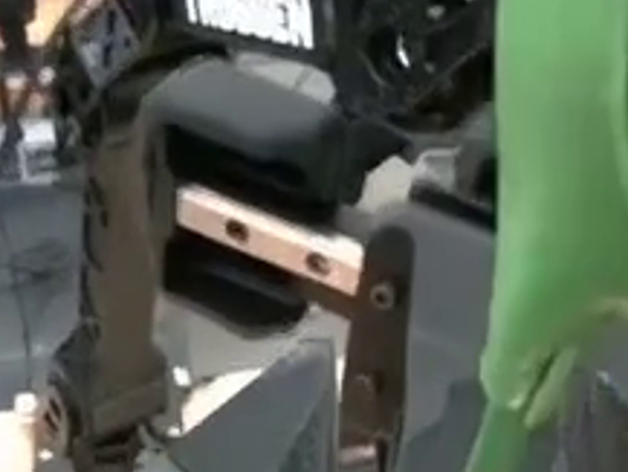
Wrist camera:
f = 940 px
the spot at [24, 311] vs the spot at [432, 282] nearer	The spot at [432, 282]
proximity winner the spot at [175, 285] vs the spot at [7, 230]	The spot at [175, 285]
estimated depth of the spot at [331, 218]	20.5 cm
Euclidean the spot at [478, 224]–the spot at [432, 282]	1.5 cm
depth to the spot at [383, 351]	19.0 cm
